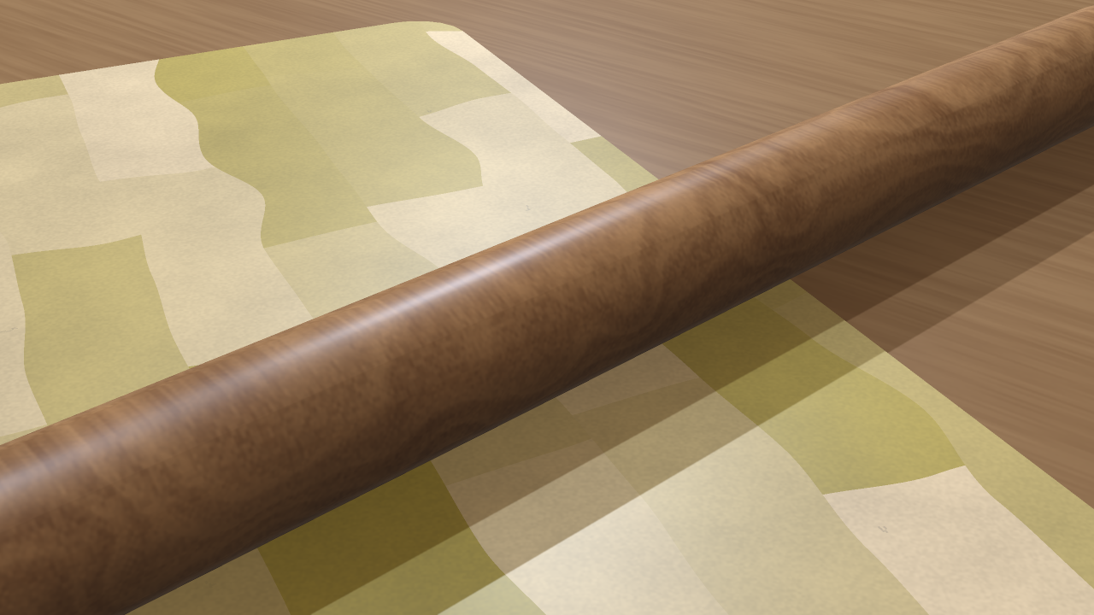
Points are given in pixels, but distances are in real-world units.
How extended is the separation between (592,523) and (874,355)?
64 millimetres

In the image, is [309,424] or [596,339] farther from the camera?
[596,339]

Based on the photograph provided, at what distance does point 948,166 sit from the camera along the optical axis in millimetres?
246

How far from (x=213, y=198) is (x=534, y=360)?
0.353 ft

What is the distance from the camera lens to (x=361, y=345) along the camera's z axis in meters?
0.17

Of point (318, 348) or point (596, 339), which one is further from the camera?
point (596, 339)

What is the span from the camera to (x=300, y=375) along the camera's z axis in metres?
0.17

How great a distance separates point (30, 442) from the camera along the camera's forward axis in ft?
0.51

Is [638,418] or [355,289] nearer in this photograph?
[638,418]

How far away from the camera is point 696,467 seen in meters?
0.19

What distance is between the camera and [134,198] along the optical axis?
268mm

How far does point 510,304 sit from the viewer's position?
187 mm

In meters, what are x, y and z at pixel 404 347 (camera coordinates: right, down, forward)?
(-0.019, 0.005, 0.177)

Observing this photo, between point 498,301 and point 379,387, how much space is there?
23 mm

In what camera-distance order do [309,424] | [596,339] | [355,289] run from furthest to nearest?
1. [355,289]
2. [596,339]
3. [309,424]

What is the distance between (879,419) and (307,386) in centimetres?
8.9

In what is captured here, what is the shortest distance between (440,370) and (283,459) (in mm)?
25

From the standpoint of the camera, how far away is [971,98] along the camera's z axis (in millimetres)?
252

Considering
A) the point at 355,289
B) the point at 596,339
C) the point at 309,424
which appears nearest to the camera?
the point at 309,424

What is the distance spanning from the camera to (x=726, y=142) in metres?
0.29

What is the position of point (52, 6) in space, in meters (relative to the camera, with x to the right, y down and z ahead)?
(-0.140, -0.085, 0.373)

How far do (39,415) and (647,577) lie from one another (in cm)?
9.8

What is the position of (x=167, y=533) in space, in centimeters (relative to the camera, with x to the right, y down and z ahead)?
(-4.5, 2.7, 15.6)
